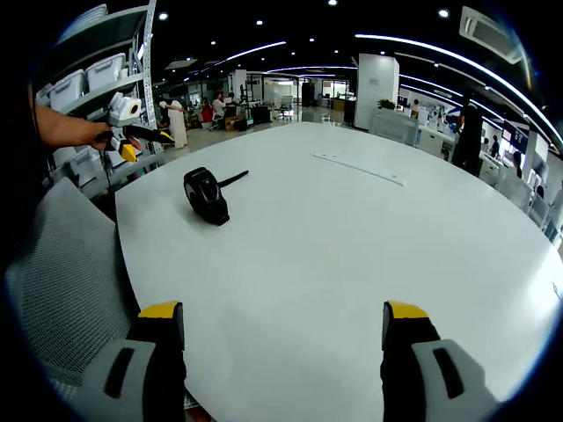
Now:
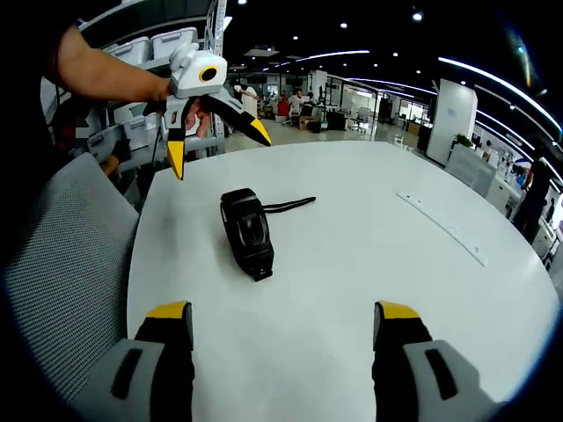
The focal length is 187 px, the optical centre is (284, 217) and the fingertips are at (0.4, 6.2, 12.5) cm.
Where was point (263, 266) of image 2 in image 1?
[222, 211]
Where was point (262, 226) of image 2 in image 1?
[216, 186]
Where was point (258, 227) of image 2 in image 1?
[213, 186]
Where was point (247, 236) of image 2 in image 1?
[207, 192]
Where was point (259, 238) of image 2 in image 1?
[215, 194]
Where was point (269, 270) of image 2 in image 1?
[227, 214]
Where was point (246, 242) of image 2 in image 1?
[208, 197]
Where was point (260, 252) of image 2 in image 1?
[218, 202]
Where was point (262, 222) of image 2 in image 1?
[215, 184]
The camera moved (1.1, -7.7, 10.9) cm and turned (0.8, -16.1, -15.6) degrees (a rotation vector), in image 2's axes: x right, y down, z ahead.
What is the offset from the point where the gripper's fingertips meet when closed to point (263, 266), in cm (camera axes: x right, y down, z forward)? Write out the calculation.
In image 1: (222, 211)
Lens distortion: small
With the camera's turn undone = (222, 211) rotated by (-0.8, 16.1, 15.6) degrees = (279, 205)
Disparity in y = 205 − 266 = -61 px
Pixels from centre = 205 − 217 = -12 px
Depth = (focal length × move down − pixels from centre × move ahead) ÷ disparity = (187 × (-7.7) − (-12) × 10.9) ÷ (-61) = (-1439.9 − (-130.8)) ÷ (-61) = -1309.1 ÷ (-61) = 21.5 cm
Right of the camera ≈ -2.4 cm
Down from the camera ≈ 5.8 cm
From the fingertips = (right, down, depth) − fingertips = (-2.4, 5.8, 21.5) − (0.4, 6.2, 12.5) = (-2.8, -0.4, 9.0) cm
Would the fingertips close on that exact spot? no
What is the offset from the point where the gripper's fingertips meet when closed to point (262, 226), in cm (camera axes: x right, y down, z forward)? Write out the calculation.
In image 1: (216, 186)
Lens distortion: too large to triangulate
Depth ≈ 20.2 cm
Right of the camera = (x − centre x) × depth ÷ focal length = (262 − 284) × 20.2 ÷ 187 = -2.4 cm
Down from the camera = (y − centre y) × depth ÷ focal length = (226 − 217) × 20.2 ÷ 187 = 1.0 cm
From the fingertips = (right, down, depth) − fingertips = (-2.4, 1.0, 20.2) − (0.4, 6.2, 12.5) = (-2.8, -5.2, 7.7) cm
Would the fingertips close on that exact spot? no
